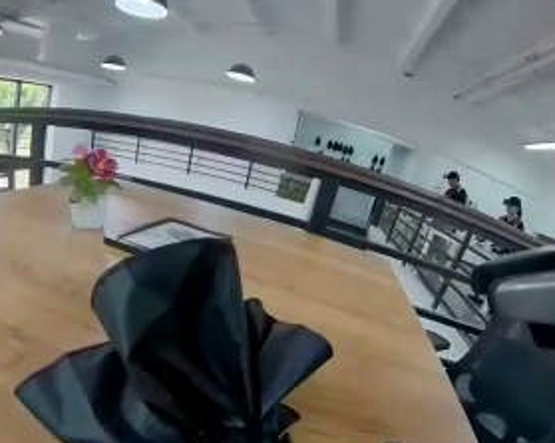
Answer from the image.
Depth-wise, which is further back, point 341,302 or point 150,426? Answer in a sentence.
The farther one is point 341,302.
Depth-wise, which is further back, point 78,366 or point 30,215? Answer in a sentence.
The farther one is point 30,215.
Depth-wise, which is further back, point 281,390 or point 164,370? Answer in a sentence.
The farther one is point 281,390.
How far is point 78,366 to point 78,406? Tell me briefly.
Approximately 2.6 centimetres.
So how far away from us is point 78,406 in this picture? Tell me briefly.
Depth: 11.8 centimetres.
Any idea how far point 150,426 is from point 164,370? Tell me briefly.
Looks like 3.2 centimetres.
